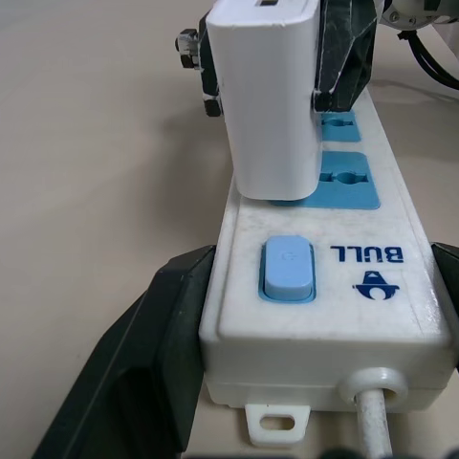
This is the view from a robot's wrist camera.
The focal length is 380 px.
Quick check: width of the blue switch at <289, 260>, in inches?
0.4 inches
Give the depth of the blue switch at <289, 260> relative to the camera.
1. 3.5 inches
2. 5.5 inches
1
